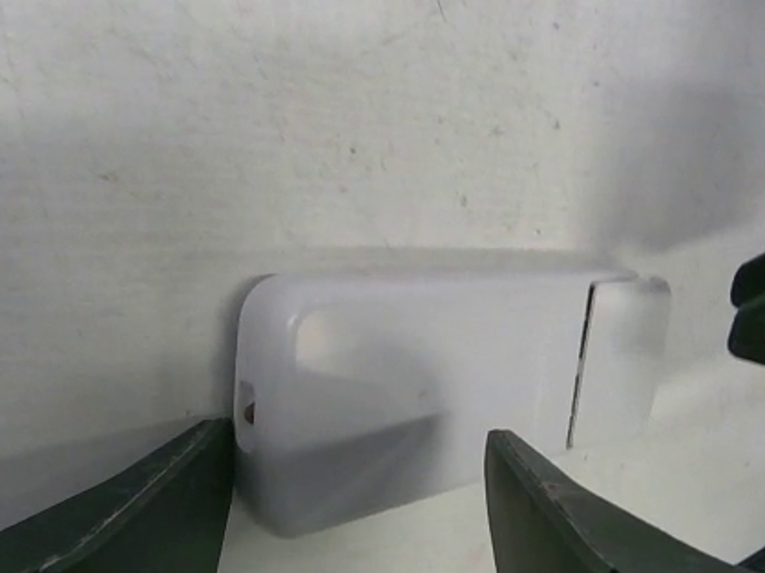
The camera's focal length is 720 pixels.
Q: Along the tool's pointing axis, how far past the tip is the remote control near [437, 367] (mm)? Return JSON.
A: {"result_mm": 19}
Q: what's the side-to-side gap from the fingers to the remote control near [437, 367]
Answer in mm. Return JSON. Positive means right.
A: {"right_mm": 18}
